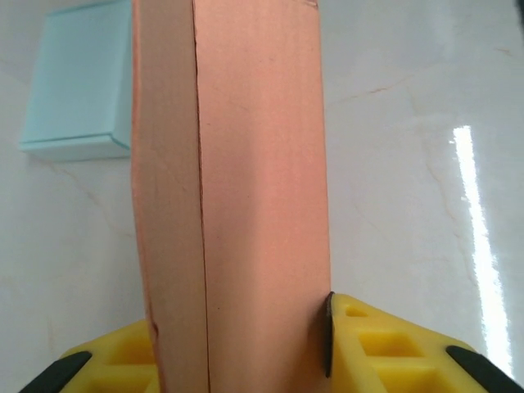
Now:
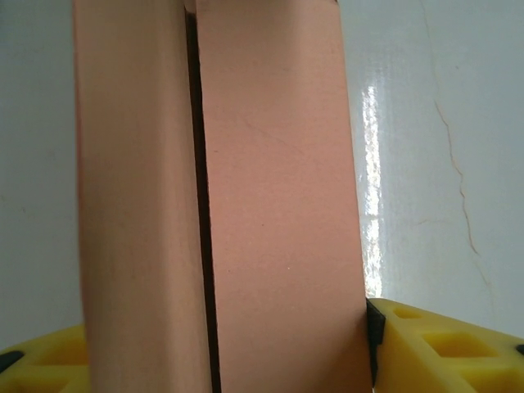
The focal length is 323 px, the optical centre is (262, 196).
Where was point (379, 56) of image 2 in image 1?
[374, 137]
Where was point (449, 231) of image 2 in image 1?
[445, 267]
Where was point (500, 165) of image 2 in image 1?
[492, 210]
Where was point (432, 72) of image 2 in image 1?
[420, 142]
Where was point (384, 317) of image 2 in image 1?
on the gripper
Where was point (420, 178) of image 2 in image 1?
[415, 225]
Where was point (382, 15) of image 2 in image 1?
[375, 107]
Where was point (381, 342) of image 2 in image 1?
on the gripper
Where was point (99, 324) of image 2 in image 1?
on the gripper
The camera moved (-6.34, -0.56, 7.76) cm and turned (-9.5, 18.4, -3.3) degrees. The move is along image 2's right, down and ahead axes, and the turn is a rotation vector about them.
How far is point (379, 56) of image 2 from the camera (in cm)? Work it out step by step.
Match in image 1: (374, 137)
Lens distortion: small
With the camera's turn undone = (374, 137) rotated by (9.5, -18.4, 3.3) degrees = (273, 88)
Parallax in x = 273 - 379 = -106 px
Pixels from centre = 273 - 262 = 11 px
Depth = (focal length × move right - pixels from centre × move ahead) / parallax = (323 × (-6.34) - 11 × 7.76) / (-106) = (-2047.82 - 85.36) / (-106) = -2133.18 / (-106) = 20.1 cm
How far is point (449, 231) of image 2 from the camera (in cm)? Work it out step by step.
Match in image 1: (445, 267)
Lens distortion: small
With the camera's turn undone = (445, 267) rotated by (9.5, -18.4, 3.3) degrees = (321, 213)
Parallax in x = 321 - 449 = -128 px
Pixels from centre = 321 - 262 = 59 px
Depth = (focal length × move right - pixels from centre × move ahead) / parallax = (323 × (-6.34) - 59 × 7.76) / (-128) = (-2047.82 - 457.84) / (-128) = -2505.66 / (-128) = 19.6 cm
